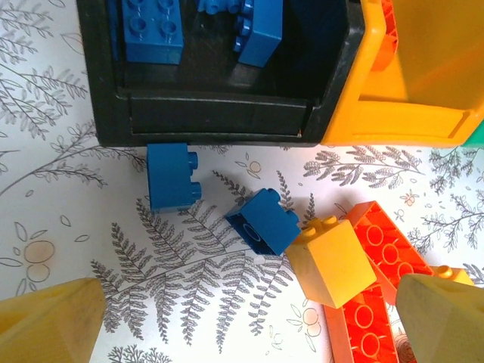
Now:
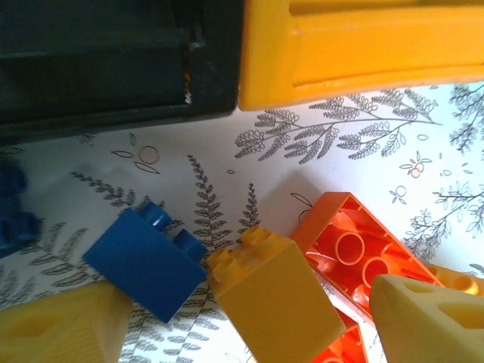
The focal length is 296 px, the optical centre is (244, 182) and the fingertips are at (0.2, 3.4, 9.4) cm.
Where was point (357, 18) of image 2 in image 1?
[386, 105]
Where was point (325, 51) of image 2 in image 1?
[369, 119]
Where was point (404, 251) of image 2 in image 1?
[406, 242]
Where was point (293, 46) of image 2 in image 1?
[355, 115]
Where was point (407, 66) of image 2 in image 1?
[408, 133]
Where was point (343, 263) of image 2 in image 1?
[371, 244]
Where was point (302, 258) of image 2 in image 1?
[353, 229]
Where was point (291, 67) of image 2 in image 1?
[353, 125]
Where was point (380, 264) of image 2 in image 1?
[392, 249]
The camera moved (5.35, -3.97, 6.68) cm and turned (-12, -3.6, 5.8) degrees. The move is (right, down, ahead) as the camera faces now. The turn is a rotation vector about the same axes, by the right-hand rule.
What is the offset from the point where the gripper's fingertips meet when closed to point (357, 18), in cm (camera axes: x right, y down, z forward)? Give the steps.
Same point in image 1: (386, 105)
Lens distortion: small
With the camera's turn undone = (386, 105) rotated by (12, 3.6, -5.8) degrees = (411, 12)
Disparity in x = 411 − 357 = 54 px
Pixels from centre = 411 − 244 = 167 px
Depth = (focal length × move right − pixels from centre × move ahead) ÷ disparity = (296 × 5.35 − 167 × 6.68) ÷ 54 = (1583.6 − 1115.56) ÷ 54 = 468.04 ÷ 54 = 8.7 cm
Right of the camera = (x − centre x) × depth ÷ focal length = (357 − 244) × 8.7 ÷ 296 = 3.3 cm
Down from the camera = (y − centre y) × depth ÷ focal length = (18 − 182) × 8.7 ÷ 296 = -4.8 cm
From the fingertips = (right, down, depth) − fingertips = (3.3, -4.8, 8.7) − (0.2, 3.4, 9.4) = (3.1, -8.2, -0.7) cm
Would the fingertips close on that exact spot? no
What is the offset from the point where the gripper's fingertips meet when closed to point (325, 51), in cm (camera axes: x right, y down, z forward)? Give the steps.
Same point in image 1: (369, 119)
Lens distortion: small
With the camera's turn undone = (369, 119) rotated by (12, 3.6, -5.8) degrees = (391, 32)
Disparity in x = 391 − 325 = 66 px
Pixels from centre = 391 − 244 = 147 px
Depth = (focal length × move right − pixels from centre × move ahead) ÷ disparity = (296 × 5.35 − 147 × 6.68) ÷ 66 = (1583.6 − 981.96) ÷ 66 = 601.64 ÷ 66 = 9.1 cm
Right of the camera = (x − centre x) × depth ÷ focal length = (325 − 244) × 9.1 ÷ 296 = 2.5 cm
Down from the camera = (y − centre y) × depth ÷ focal length = (51 − 182) × 9.1 ÷ 296 = -4.0 cm
From the fingertips = (right, down, depth) − fingertips = (2.5, -4.0, 9.1) − (0.2, 3.4, 9.4) = (2.3, -7.4, -0.3) cm
Would the fingertips close on that exact spot? no
